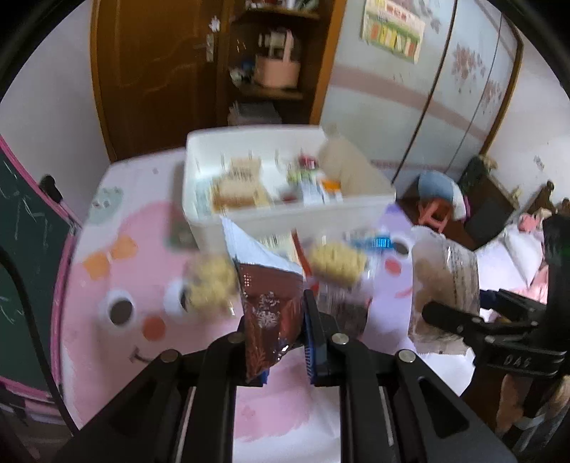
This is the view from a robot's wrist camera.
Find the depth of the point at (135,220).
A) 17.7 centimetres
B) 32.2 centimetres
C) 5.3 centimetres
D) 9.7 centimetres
B)
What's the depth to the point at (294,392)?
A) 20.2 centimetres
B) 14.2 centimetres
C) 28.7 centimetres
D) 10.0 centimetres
A)
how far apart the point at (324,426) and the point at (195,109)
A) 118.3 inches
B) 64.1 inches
B)
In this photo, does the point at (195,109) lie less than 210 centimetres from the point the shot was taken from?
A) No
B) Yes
B)
